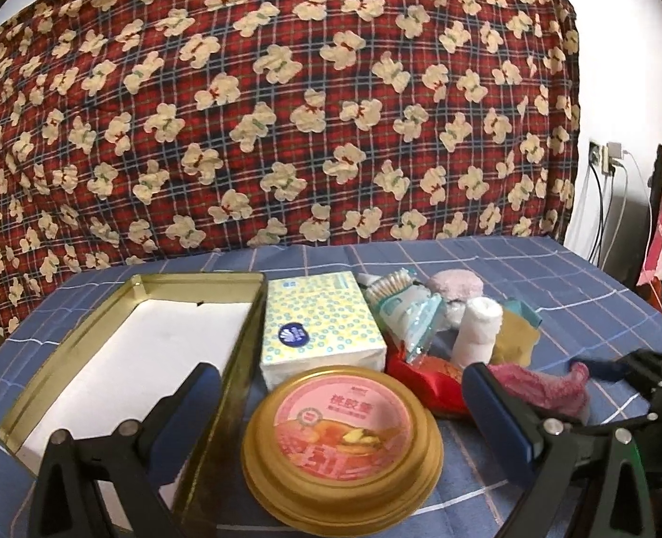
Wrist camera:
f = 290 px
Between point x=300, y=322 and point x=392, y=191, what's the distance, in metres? 0.385 m
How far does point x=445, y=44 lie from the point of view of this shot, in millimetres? 407 mm
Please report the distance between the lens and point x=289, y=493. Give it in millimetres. 106 mm
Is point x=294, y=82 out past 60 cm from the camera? no
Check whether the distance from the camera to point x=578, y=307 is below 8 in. no
